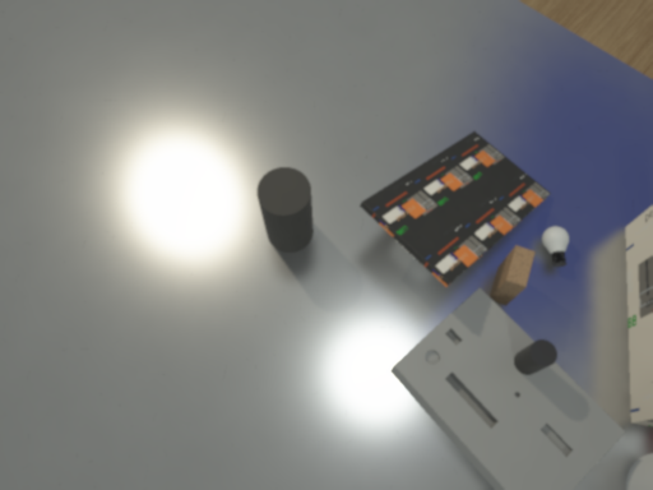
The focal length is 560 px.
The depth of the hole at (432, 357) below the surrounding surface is 0.4 cm.
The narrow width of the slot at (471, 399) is 0.9 cm.
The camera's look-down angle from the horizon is 68 deg.
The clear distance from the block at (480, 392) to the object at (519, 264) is 1.0 cm.
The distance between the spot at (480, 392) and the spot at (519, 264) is 10.9 cm.
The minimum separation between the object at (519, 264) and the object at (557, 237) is 3.2 cm.
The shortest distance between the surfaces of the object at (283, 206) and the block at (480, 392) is 13.7 cm.
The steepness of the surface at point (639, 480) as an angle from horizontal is 89 deg.
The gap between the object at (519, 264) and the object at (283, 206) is 17.2 cm.
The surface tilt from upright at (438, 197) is 68 deg.
